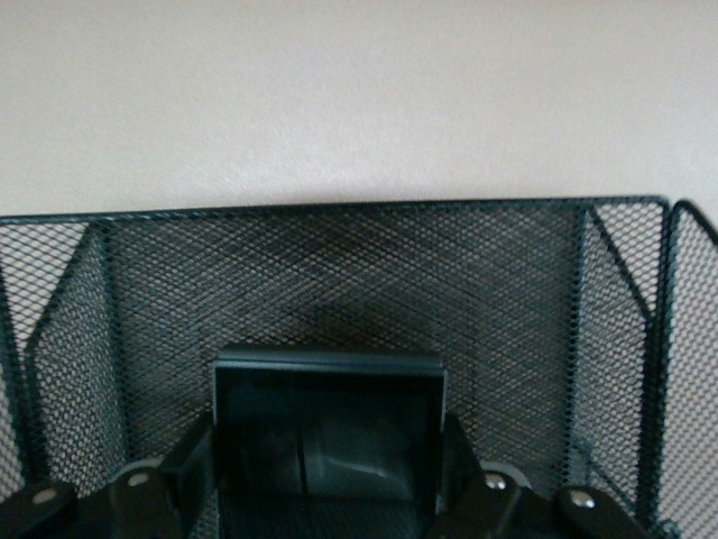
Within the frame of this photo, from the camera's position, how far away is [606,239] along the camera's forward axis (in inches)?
8.48

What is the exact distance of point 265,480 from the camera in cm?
14.4

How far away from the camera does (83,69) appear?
0.668 ft

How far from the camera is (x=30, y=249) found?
21.3 centimetres

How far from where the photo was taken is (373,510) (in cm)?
14.3

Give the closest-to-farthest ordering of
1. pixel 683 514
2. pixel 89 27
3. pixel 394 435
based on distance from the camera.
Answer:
pixel 394 435, pixel 89 27, pixel 683 514

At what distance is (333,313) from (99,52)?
0.169 m

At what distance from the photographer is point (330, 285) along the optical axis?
8.87 inches

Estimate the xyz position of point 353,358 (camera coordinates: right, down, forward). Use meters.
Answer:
(-0.003, 0.028, 0.140)

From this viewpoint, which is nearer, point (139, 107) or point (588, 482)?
point (139, 107)

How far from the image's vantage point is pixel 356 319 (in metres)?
0.229

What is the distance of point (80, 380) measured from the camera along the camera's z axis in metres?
0.192

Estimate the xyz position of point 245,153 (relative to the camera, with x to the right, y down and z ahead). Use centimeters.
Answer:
(-5.8, -5.8, 21.4)

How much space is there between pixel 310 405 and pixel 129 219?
135 mm

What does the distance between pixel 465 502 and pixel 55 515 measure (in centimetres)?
9.4

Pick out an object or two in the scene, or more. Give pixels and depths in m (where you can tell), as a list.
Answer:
- small squarish black phone (329, 416): 0.140 m
- mesh wall (338, 270)

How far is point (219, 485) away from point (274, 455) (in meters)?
0.021

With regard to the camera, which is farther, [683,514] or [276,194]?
[683,514]
